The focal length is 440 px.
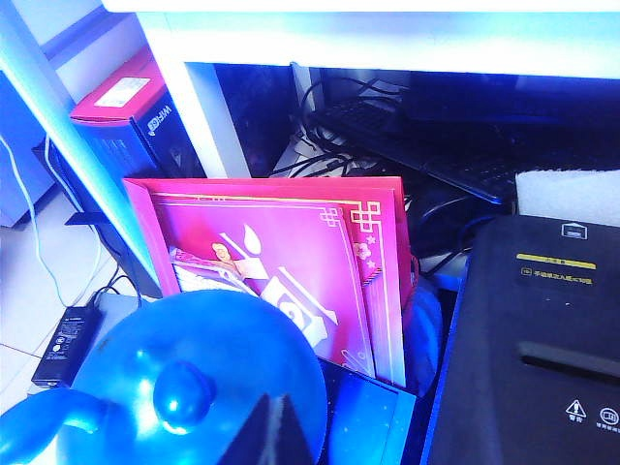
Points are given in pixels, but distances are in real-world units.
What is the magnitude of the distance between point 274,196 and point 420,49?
0.208 meters

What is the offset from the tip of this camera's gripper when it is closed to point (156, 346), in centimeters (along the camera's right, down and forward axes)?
(-10.1, 4.2, 20.8)

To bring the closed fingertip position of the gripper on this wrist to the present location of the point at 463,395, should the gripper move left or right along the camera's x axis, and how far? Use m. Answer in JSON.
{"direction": "right", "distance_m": 0.123}

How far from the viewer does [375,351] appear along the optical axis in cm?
54.1

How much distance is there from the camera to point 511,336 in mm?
364

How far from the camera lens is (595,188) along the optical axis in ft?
1.438

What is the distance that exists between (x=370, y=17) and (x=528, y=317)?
0.291 metres

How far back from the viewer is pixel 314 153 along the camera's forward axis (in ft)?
2.832

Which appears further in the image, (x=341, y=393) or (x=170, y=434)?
(x=341, y=393)

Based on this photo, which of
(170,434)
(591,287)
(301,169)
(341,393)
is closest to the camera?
(170,434)

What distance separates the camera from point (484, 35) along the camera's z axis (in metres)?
0.363

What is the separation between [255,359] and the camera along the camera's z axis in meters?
0.317

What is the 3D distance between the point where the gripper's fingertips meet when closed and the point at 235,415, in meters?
0.207

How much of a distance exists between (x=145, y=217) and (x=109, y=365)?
1.043 ft

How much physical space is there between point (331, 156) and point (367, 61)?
0.401 metres

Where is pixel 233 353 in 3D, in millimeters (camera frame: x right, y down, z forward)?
(-58, 87, 313)

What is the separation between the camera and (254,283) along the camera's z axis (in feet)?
1.875

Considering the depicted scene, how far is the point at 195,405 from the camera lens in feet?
0.847

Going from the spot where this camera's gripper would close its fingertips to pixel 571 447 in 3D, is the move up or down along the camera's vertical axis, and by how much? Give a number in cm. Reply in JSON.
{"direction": "down", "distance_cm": 11.1}

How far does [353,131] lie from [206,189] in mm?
356

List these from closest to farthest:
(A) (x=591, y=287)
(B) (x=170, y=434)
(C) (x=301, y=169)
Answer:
(B) (x=170, y=434)
(A) (x=591, y=287)
(C) (x=301, y=169)

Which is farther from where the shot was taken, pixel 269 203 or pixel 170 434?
pixel 269 203

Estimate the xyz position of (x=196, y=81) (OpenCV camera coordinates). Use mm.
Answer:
(-145, -181, 537)

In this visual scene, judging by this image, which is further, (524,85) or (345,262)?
(524,85)

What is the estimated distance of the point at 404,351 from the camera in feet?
1.820

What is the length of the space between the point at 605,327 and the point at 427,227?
0.955ft

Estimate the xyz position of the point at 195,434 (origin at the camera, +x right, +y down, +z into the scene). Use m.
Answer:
(-0.073, 0.124, 0.269)
